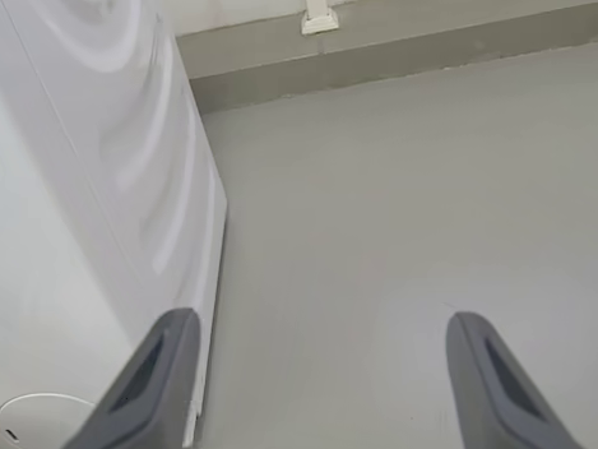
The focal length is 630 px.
1. Say the depth of the spot at pixel 237,186. Round it.
38 inches
2. How far away does the spot at pixel 375,35 sit from the point where this was shot? Round it.
45 inches
3. Estimate the distance between the camera and the spot at pixel 260,56. Round it.
45 inches
